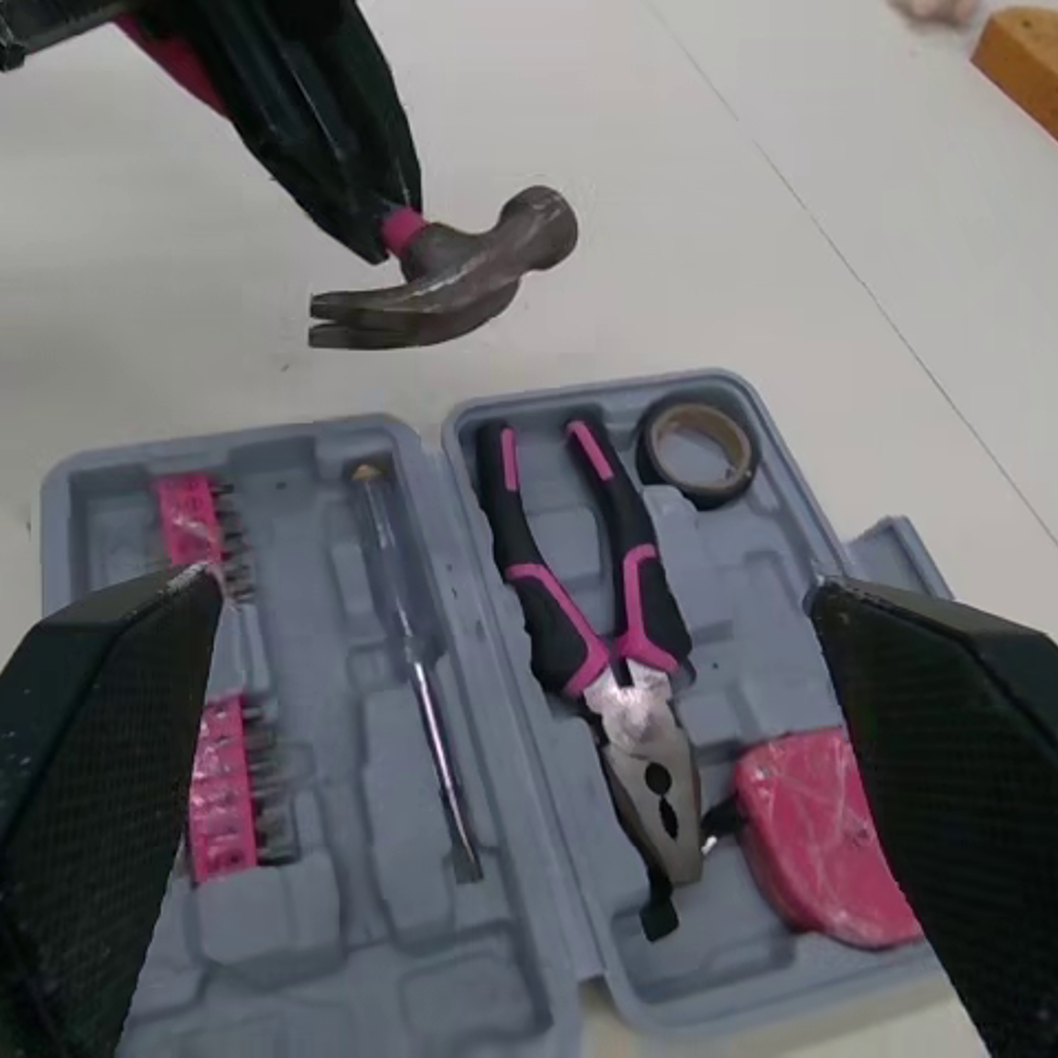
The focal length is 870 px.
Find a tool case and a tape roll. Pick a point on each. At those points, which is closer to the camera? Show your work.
Tool case: at (349, 948), depth ≈ 21.2 cm
Tape roll: at (677, 417), depth ≈ 30.9 cm
Compare the depths: 21.2 < 30.9
Closer: tool case
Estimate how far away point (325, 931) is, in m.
0.208
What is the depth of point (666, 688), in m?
0.251
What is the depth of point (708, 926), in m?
0.225
